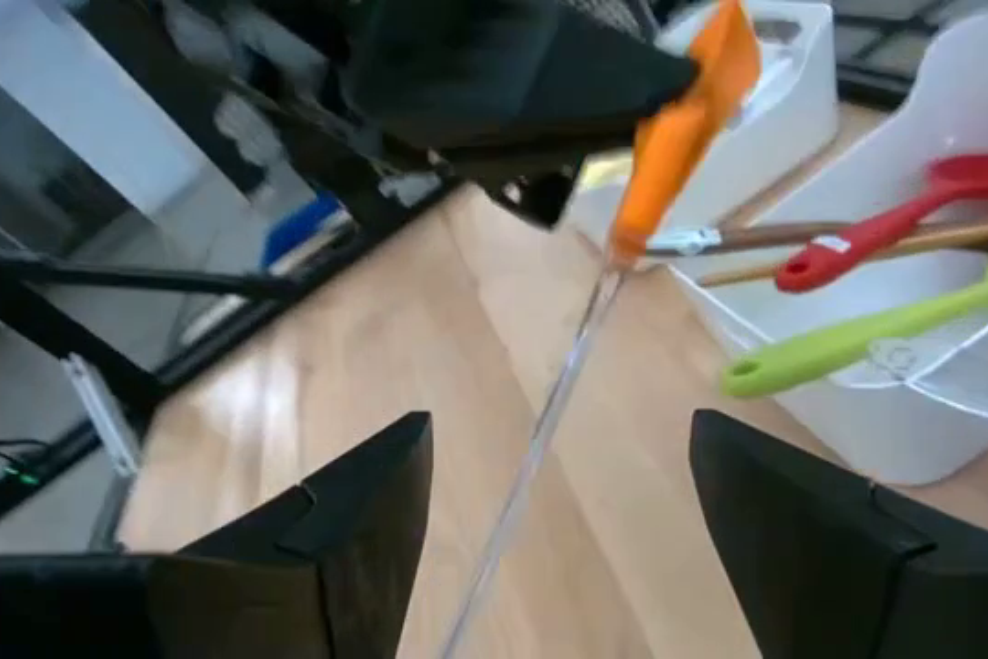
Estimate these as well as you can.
Which one, up or down in the camera frame, makes the tool point straight at the red spoon seen at [965, 176]?
Options: down | up
up
Check whether the red spoon seen at [965, 176] lies right of the TCP.
Options: Yes | No
Yes
sideways + vertical offset from gripper axis to the orange spatula seen at [676, 134]
Options: left: 2.6 centimeters, then down: 5.1 centimeters | right: 2.6 centimeters, then up: 5.1 centimeters | right: 2.6 centimeters, then down: 5.1 centimeters | left: 2.6 centimeters, then up: 5.1 centimeters
right: 2.6 centimeters, then up: 5.1 centimeters
Give the horizontal offset in the image from the fingertips to the green spatula seen at [802, 357].
Options: right: 8.6 centimeters | left: 8.6 centimeters
right: 8.6 centimeters
